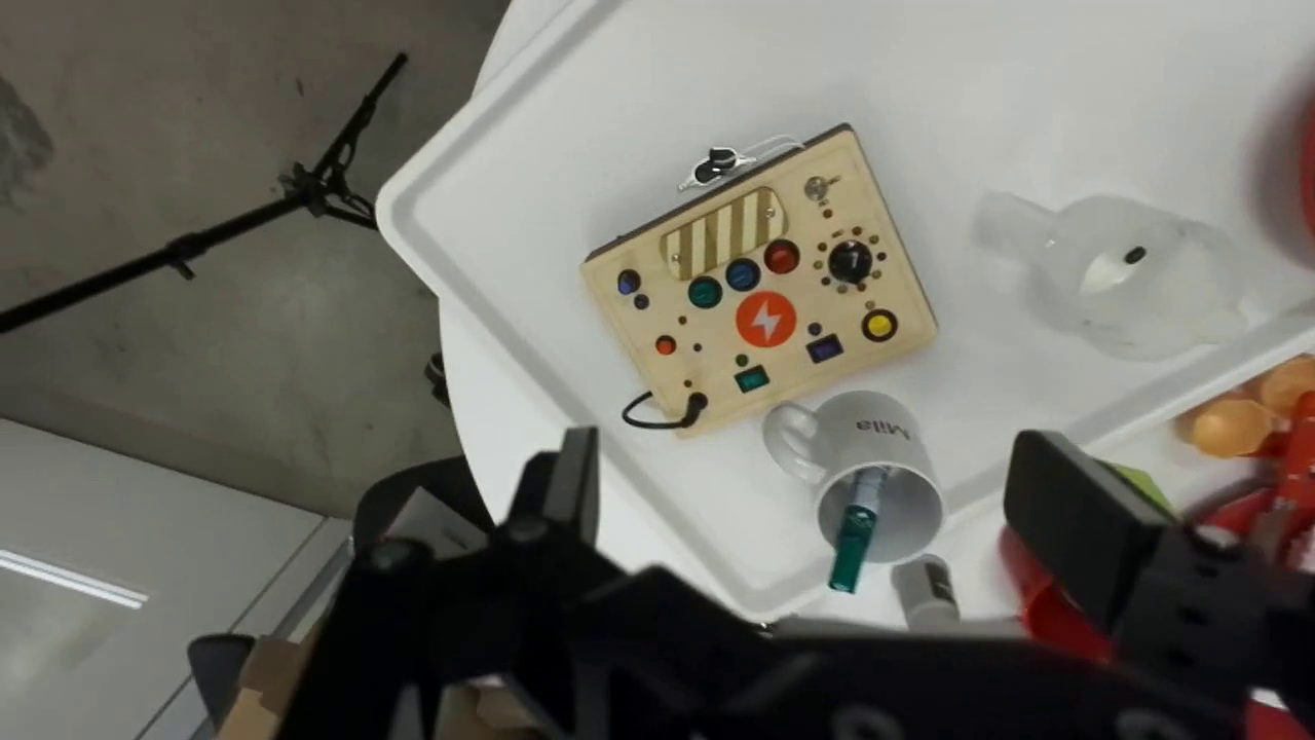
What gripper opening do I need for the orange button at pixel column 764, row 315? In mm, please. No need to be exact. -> 40
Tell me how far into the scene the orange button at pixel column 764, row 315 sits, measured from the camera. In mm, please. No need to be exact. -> 498
